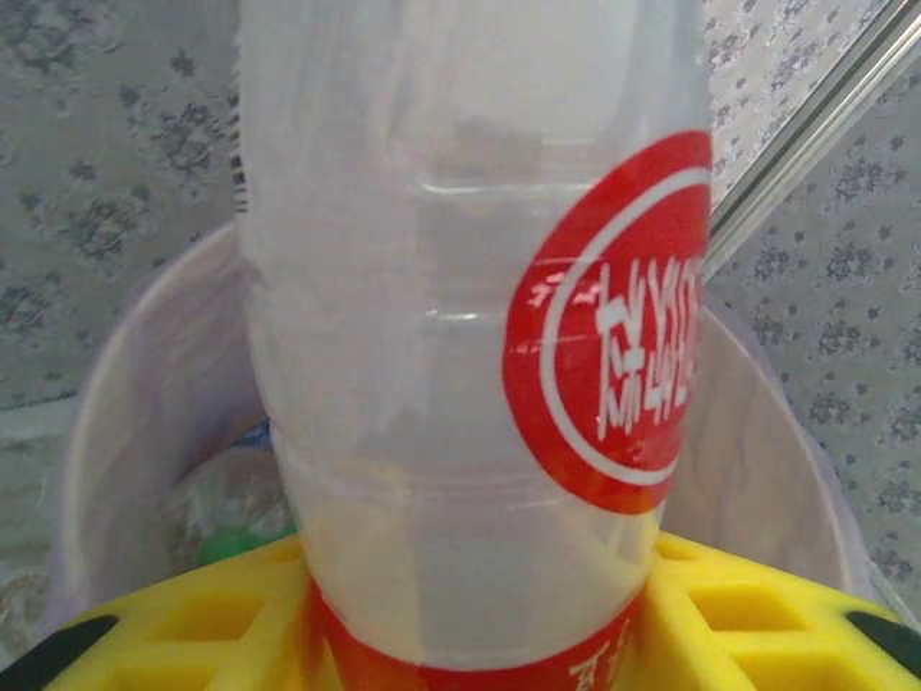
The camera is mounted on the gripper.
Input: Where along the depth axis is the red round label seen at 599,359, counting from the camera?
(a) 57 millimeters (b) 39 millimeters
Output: (a) 57 millimeters
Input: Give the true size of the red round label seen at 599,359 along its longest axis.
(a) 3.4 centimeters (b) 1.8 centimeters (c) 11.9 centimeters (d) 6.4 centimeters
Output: (a) 3.4 centimeters
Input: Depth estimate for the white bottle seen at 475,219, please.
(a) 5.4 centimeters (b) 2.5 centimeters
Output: (a) 5.4 centimeters
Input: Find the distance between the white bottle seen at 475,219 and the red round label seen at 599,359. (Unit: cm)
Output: 1.9 centimeters
